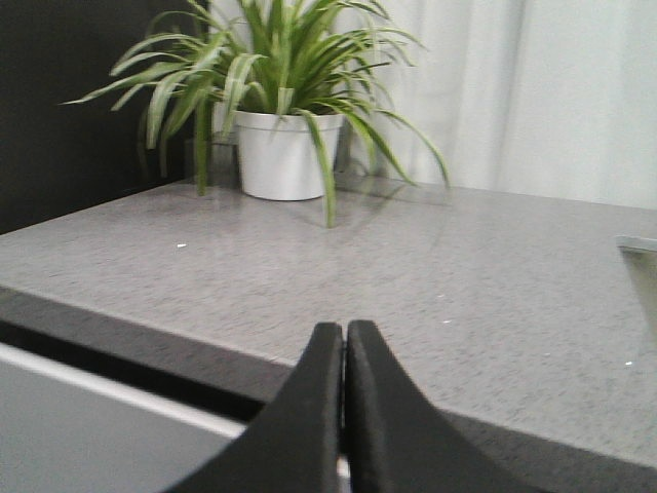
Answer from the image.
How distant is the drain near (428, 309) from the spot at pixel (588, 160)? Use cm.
no drain in this image

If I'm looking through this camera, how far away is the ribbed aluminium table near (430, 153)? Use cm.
not in frame

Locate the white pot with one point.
(283, 154)

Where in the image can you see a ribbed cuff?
can't see any ribbed cuff

